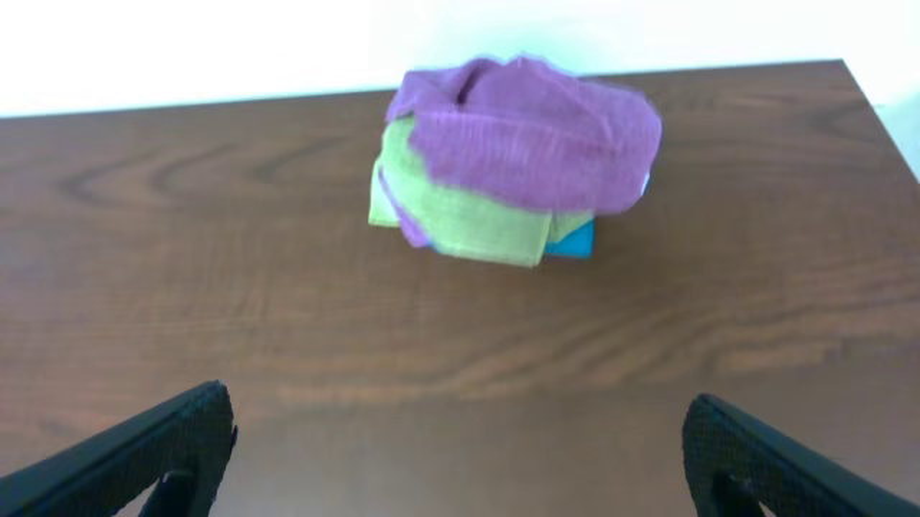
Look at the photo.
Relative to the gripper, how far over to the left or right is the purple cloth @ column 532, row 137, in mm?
Right 52 millimeters.
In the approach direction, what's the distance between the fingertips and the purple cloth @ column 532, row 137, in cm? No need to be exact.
26 centimeters.
